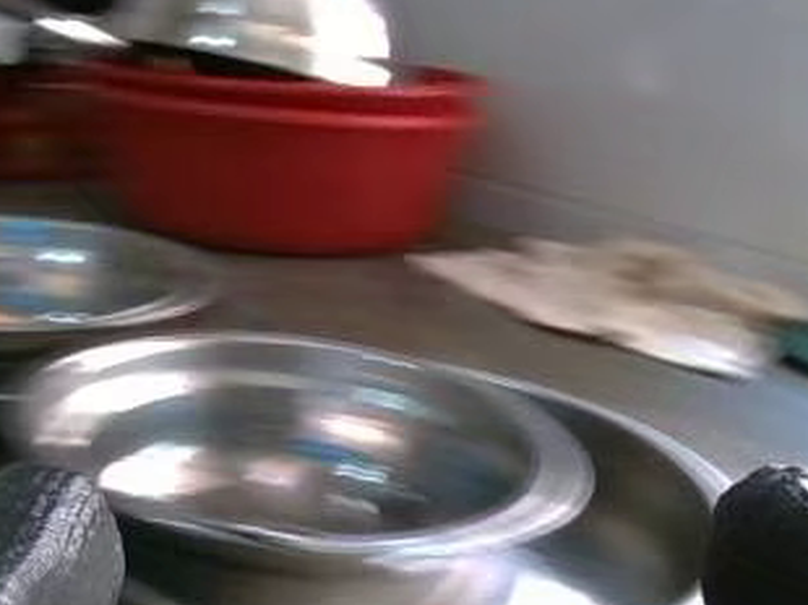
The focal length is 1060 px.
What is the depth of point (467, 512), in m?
0.300
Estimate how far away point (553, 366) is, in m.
0.514
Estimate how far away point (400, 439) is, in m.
0.328
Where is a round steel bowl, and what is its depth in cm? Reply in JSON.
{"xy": [288, 455], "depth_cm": 31.9}
